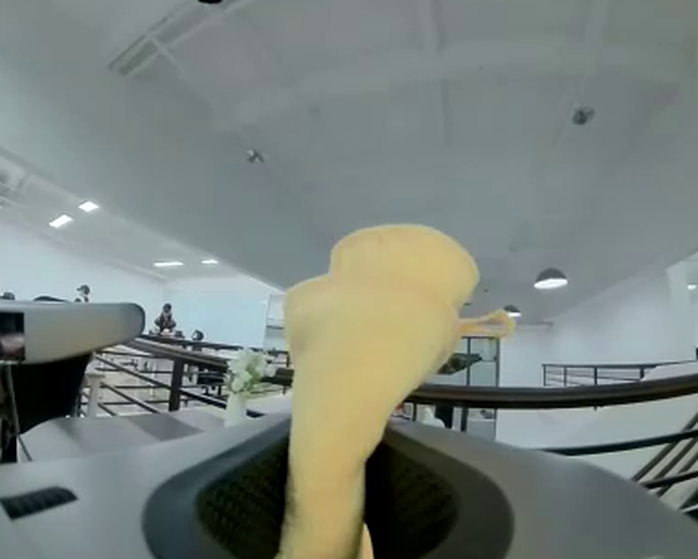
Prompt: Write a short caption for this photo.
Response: Yellow cloth held above a table

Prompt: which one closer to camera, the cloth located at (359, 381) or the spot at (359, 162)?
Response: cloth located at (359, 381)

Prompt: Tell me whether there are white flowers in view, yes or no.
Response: Yes, there are white flowers in a white vase near the railing.

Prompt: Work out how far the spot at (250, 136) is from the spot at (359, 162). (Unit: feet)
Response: 4.7

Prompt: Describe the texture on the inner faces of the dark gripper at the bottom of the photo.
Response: The inner faces have a fine, grid-like texture.

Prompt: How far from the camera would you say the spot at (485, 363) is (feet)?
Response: 19.4

